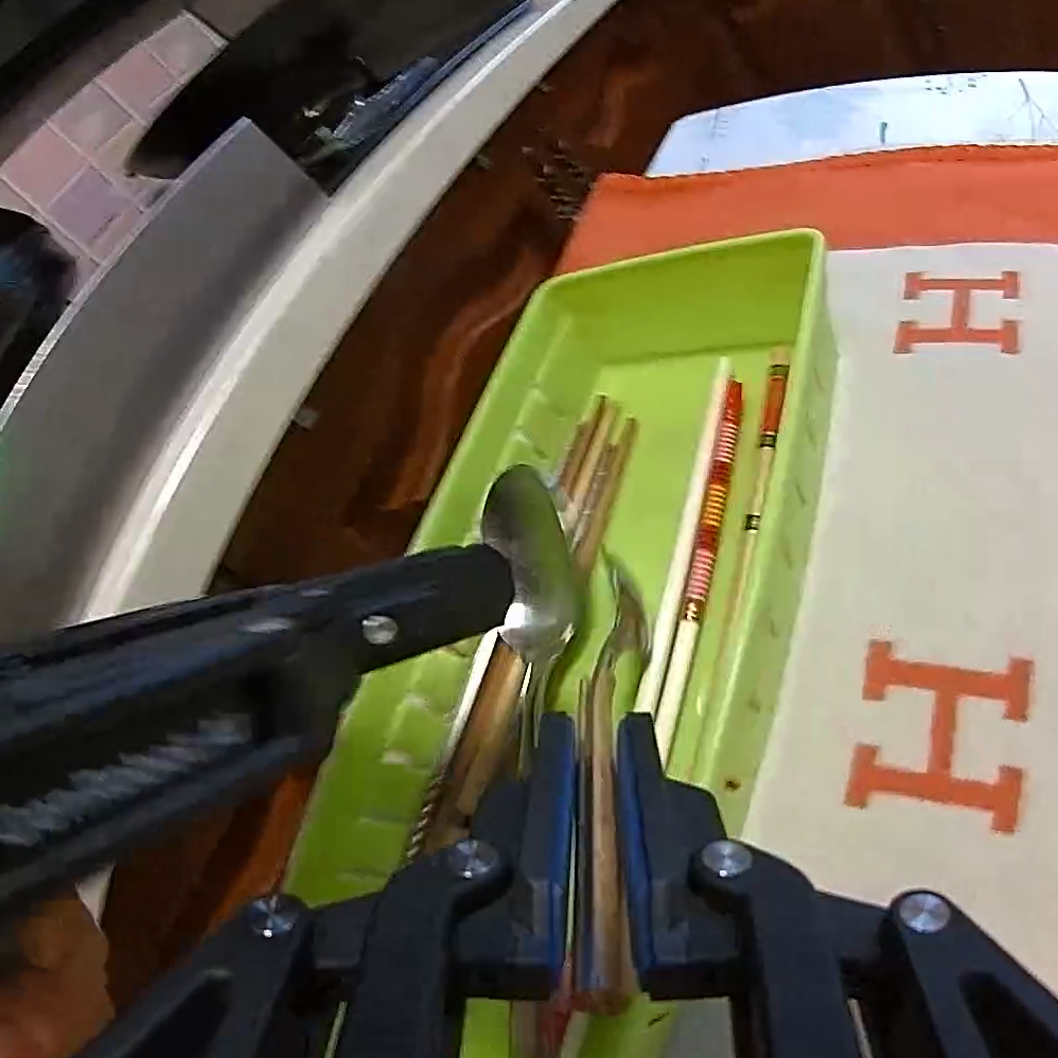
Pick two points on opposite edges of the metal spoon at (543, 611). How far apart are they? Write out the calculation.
Actual span ≈ 2.3 cm
Opposite edges: (507, 618), (582, 605)
Span in the image = √((582 - 507)² + (618 - 605)²) = 76 px
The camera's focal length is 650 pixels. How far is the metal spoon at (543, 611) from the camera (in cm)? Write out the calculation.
Distance from the camera = focal length · actual span / span in the image = 650 · 2.3 / 76 = 19.7 cm
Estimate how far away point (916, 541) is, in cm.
17.0
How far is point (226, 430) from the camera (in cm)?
26.5
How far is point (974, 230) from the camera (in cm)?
20.5
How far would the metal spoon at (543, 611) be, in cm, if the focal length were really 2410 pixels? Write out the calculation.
Distance from the camera = focal length · actual span / span in the image = 2410 · 2.3 / 76 = 72.9 cm
